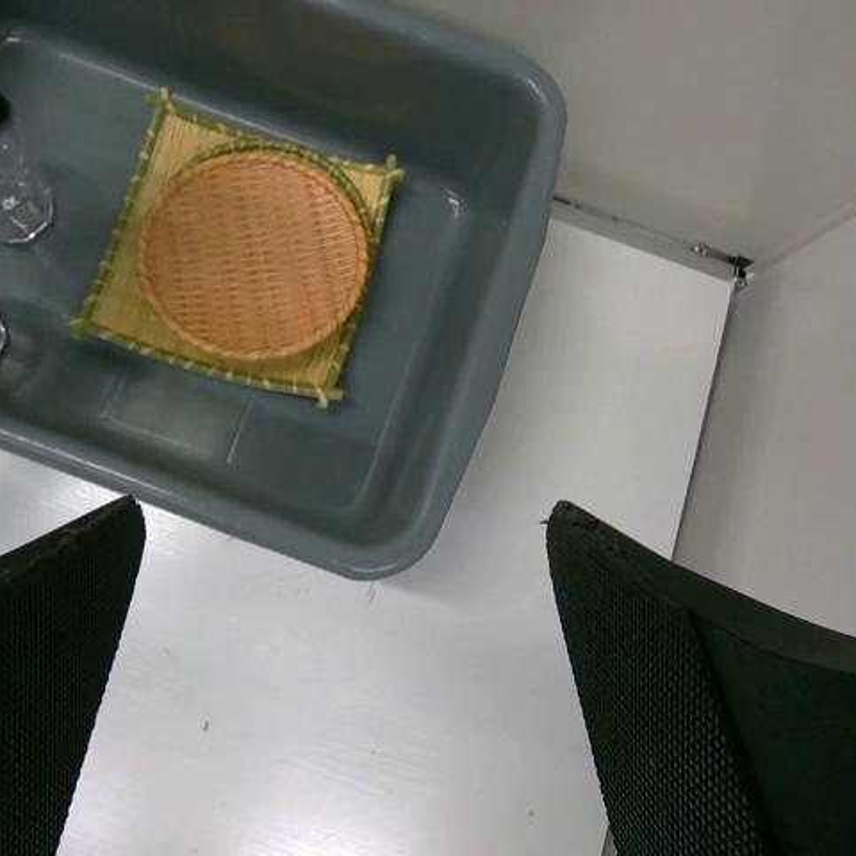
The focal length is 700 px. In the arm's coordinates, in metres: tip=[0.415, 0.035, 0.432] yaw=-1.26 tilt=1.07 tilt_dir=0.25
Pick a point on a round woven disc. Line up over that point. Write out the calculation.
Round woven disc: at (254, 241)
Spot straight below the gripper: (312, 546)
Gap right in the picture: about -0.049 m
Gap up in the picture: about 0.241 m
Picture right, in the arm's axes = (cos(yaw), sin(yaw)) = (cos(-1.26), sin(-1.26)) = (0.306, -0.952)
Picture up, in the arm's axes = (-sin(yaw), cos(yaw)) = (0.952, 0.306)
Move = gap right * picture right + gap up * picture up = -0.049 * (0.306, -0.952) + 0.241 * (0.952, 0.306) = (0.214, 0.120) m
Goal = tip + move = (0.415, 0.035) + (0.214, 0.120) = (0.629, 0.155) m
Length of the move = sqrt(0.214^2 + 0.120^2) = 0.245 m
Already lined up (within 0.02 m)? 0.245 >= 0.02, so no
